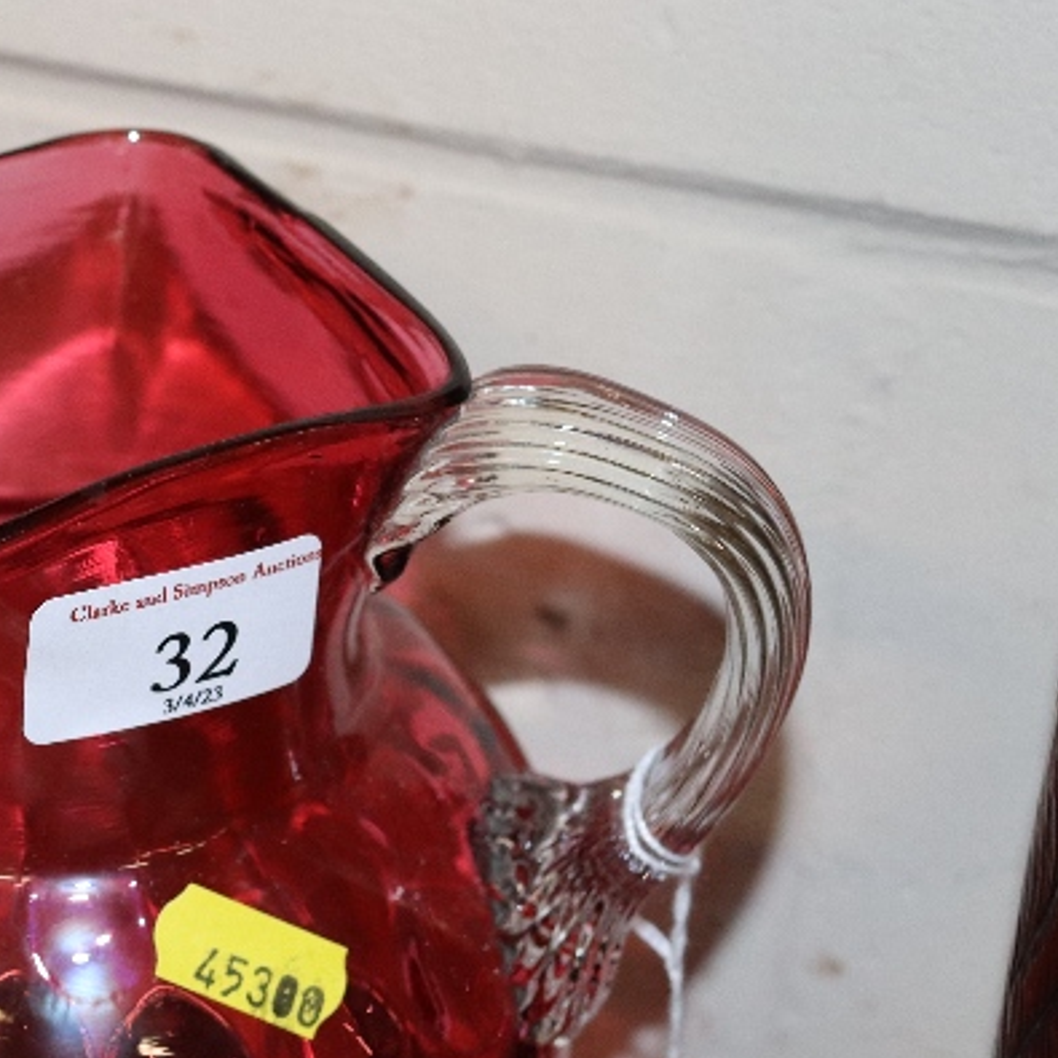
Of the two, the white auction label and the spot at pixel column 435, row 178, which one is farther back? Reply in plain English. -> I think the spot at pixel column 435, row 178.
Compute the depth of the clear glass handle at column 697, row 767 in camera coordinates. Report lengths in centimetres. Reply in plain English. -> About 47.6 cm.
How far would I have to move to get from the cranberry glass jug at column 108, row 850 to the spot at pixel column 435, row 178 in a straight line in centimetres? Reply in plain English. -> ~11.5 cm
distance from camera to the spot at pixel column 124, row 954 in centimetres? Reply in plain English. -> 46.8 cm from the camera.
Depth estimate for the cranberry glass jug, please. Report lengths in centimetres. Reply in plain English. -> Roughly 47.0 cm from the viewpoint.
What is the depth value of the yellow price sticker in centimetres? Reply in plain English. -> Close to 46.8 cm.
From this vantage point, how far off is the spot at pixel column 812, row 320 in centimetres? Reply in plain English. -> 51.9 cm, roughly.
